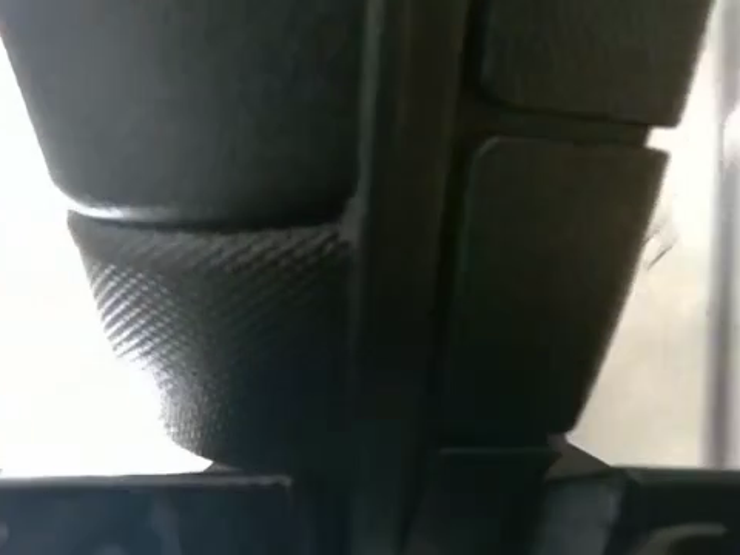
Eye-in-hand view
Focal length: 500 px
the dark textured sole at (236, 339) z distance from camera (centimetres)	5
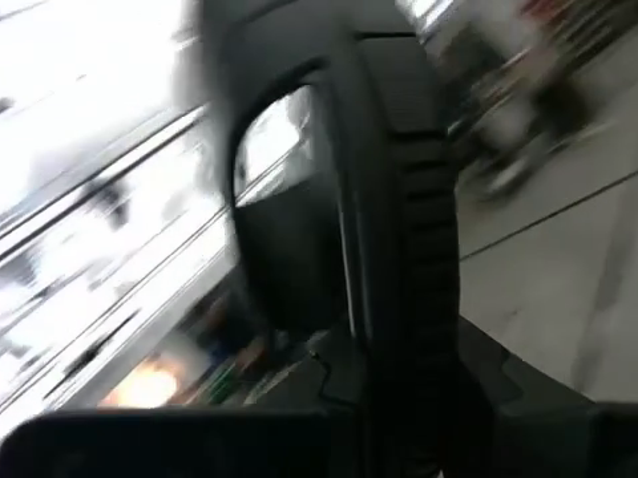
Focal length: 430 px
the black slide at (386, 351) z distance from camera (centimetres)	7
